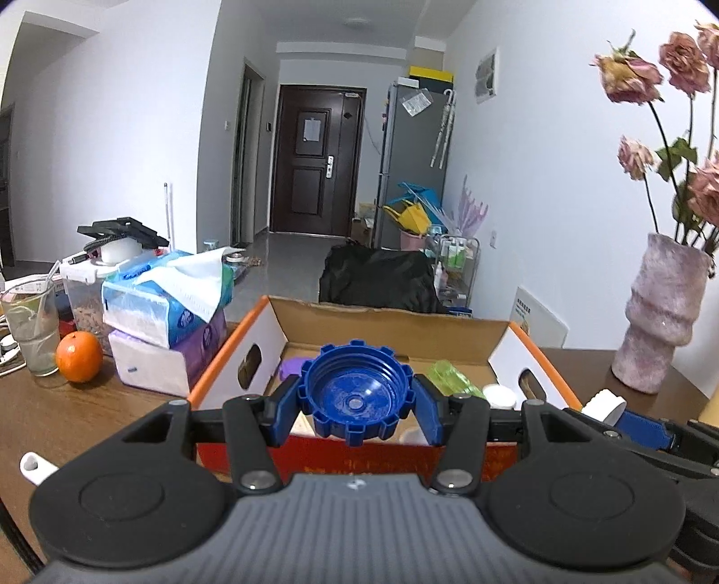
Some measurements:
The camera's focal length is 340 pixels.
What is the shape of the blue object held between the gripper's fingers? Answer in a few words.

Round with a toothed, gear-like rim

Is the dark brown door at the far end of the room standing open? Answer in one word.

No

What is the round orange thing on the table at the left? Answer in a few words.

An orange (fruit)

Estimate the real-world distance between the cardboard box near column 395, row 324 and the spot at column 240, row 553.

Best guess: 389 mm.

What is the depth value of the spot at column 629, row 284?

About 699 mm from the camera.

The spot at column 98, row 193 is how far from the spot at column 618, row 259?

My estimate is 3431 mm.

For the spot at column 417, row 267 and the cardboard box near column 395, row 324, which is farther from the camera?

The spot at column 417, row 267, by depth.

